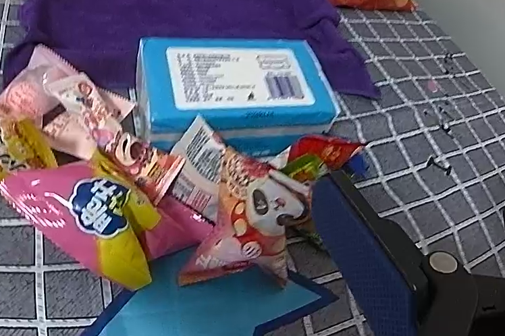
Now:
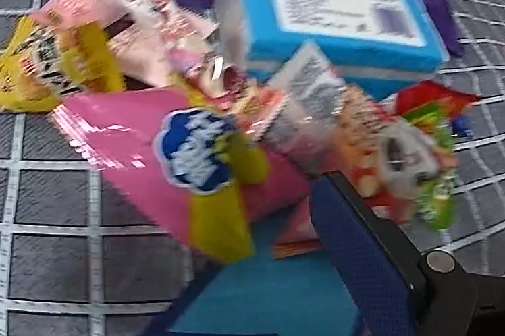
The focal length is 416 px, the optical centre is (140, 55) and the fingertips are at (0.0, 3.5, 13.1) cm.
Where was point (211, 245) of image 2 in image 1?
[118, 275]
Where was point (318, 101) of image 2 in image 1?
[207, 163]
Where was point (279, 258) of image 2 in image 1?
[184, 284]
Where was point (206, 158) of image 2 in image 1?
[103, 212]
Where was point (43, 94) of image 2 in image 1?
out of view
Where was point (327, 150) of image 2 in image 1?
[219, 200]
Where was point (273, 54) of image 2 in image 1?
[171, 128]
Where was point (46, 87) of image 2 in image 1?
out of view
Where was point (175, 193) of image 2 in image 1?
[86, 238]
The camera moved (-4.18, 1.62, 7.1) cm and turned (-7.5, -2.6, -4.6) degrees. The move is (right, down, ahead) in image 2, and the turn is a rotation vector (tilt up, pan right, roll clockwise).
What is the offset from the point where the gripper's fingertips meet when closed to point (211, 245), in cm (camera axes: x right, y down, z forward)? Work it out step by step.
Same point in image 1: (118, 275)
Lens distortion: too large to triangulate
Estimated depth ≈ 16.0 cm
Right of the camera ≈ 3.0 cm
Down from the camera ≈ 8.0 cm
From the fingertips = (right, down, depth) - fingertips = (3.0, 8.0, 16.0) - (0.0, 3.5, 13.1) = (3.0, 4.5, 2.9) cm
Between the fingers? no
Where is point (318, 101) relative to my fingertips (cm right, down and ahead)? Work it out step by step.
Same point in image 1: (207, 163)
Lens distortion: too large to triangulate
Estimated depth ≈ 20.6 cm
Right of the camera ≈ 9.5 cm
Down from the camera ≈ 2.4 cm
From the fingertips = (right, down, depth) - fingertips = (9.5, 2.4, 20.6) - (0.0, 3.5, 13.1) = (9.5, -1.1, 7.5) cm
Between the fingers? no
